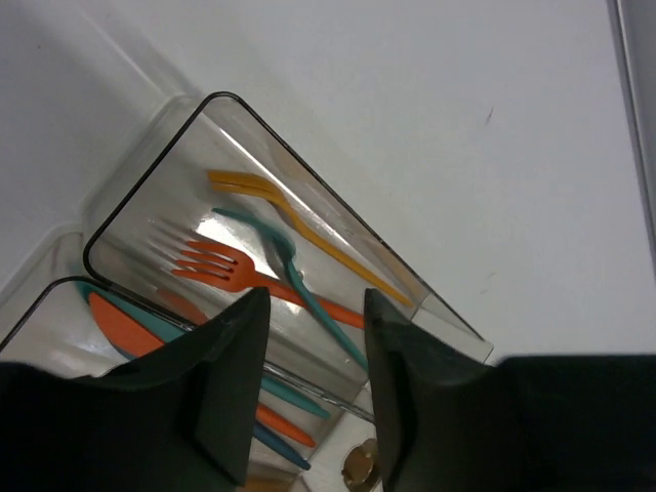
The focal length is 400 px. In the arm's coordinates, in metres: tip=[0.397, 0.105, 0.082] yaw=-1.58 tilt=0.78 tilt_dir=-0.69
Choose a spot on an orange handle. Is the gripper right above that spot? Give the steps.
Orange handle: pixel (264, 414)
Where the gripper would land: (239, 242)
Gap right in the image: about 0.005 m
Gap up in the image: about -0.113 m
Image right, in the arm's axes = (cos(yaw), sin(yaw)) = (cos(-1.58), sin(-1.58)) = (-0.009, -1.000)
Image up, in the arm's axes = (-sin(yaw), cos(yaw)) = (1.000, -0.009)
Move = gap right * image right + gap up * image up = 0.005 * (-0.009, -1.000) + (-0.113) * (1.000, -0.009) = (-0.113, -0.004) m
Target = tip + move = (0.397, 0.105) + (-0.113, -0.004) = (0.284, 0.101) m
Distance to move = sqrt((-0.113)^2 + (-0.004)^2) = 0.113 m
Lined up (within 0.02 m)? 0.113 >= 0.02, so no
